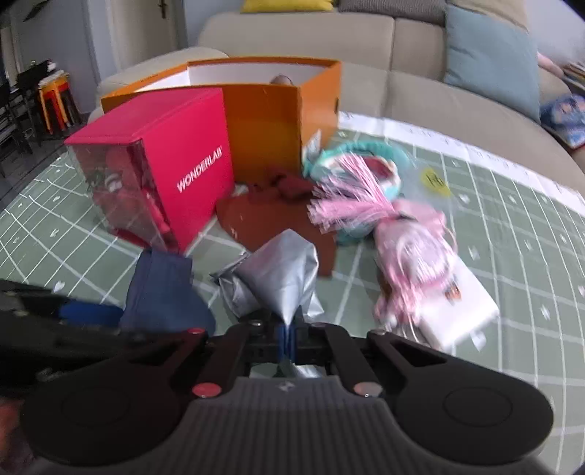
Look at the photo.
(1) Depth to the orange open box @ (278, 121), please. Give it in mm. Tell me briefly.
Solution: Depth: 227mm.
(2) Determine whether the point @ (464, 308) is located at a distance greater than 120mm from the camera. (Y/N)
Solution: Y
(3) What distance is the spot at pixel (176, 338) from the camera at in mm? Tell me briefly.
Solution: I'd estimate 82mm.
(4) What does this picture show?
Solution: A black gripper is in front of a table with a patterned cover, which holds two boxes and a pile of crumpled, cloth-like items, with a sofa behind it.
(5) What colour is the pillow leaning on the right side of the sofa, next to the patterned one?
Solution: Greyish blue
